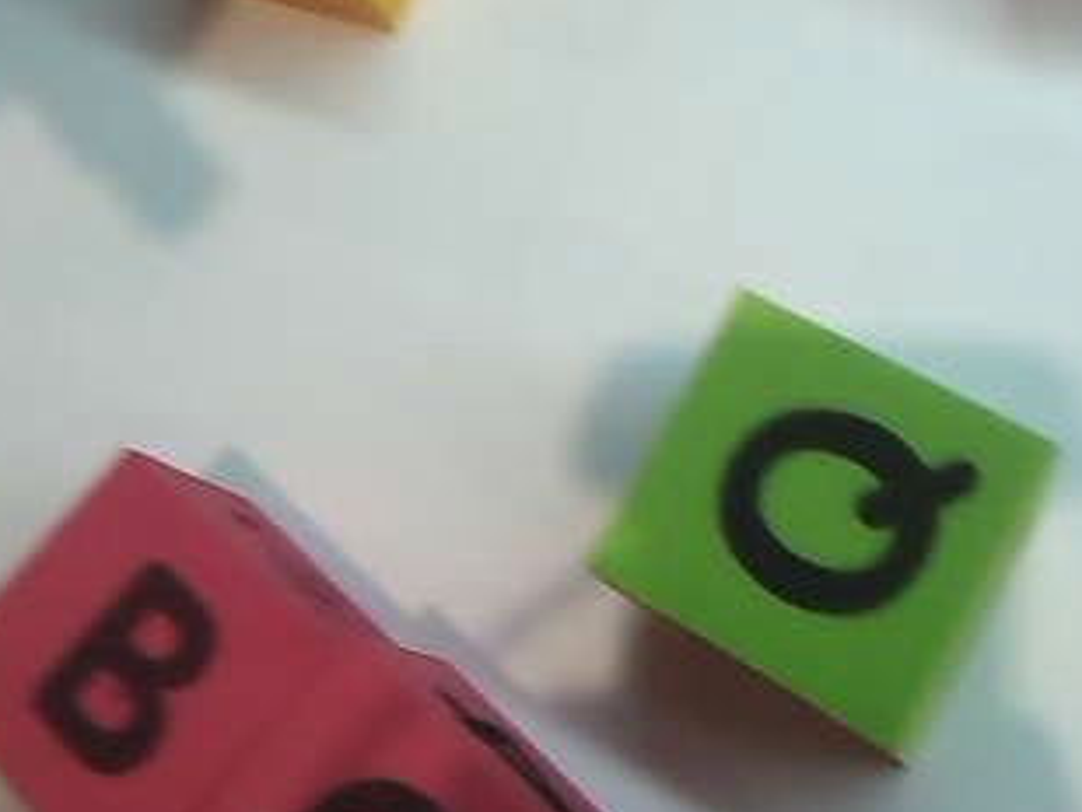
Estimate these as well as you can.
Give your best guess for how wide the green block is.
0.052 metres
